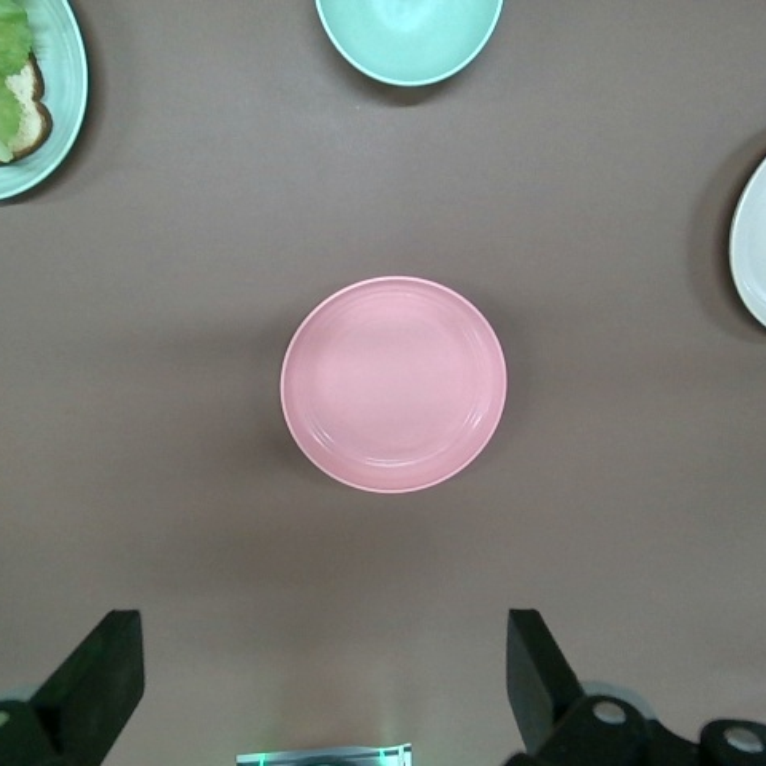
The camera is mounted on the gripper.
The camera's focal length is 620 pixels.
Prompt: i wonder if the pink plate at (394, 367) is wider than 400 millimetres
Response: No

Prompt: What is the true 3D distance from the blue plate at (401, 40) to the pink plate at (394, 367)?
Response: Roughly 264 millimetres

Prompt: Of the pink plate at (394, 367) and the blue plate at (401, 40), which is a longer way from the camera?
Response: The pink plate

